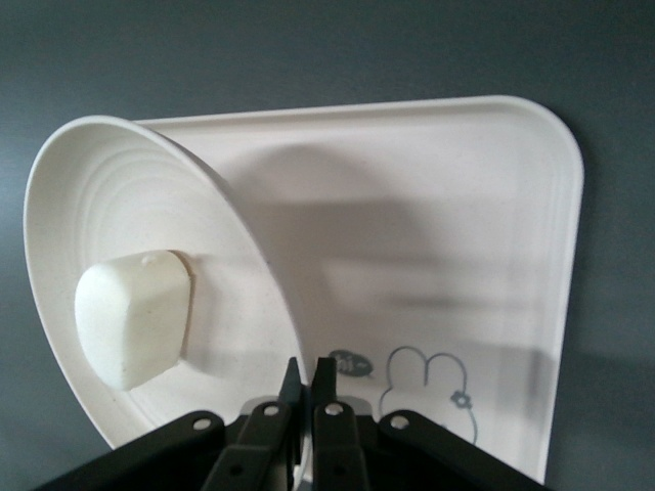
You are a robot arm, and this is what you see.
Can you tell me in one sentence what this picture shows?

A black gripper holds the rim of a tilted whitish bowl or plate with a smooth white bun-like item in it, over a pale tray with a cartoon outline printed on it, all on a dark grey surface.

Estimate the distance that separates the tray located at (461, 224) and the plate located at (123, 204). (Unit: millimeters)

160

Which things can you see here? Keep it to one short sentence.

I can see a round whitish dish, a white bun-like item, a pale tray, a black gripper and a dark grey surface.

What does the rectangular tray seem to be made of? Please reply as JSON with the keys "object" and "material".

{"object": "rectangular tray", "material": "plastic, by the look of it"}

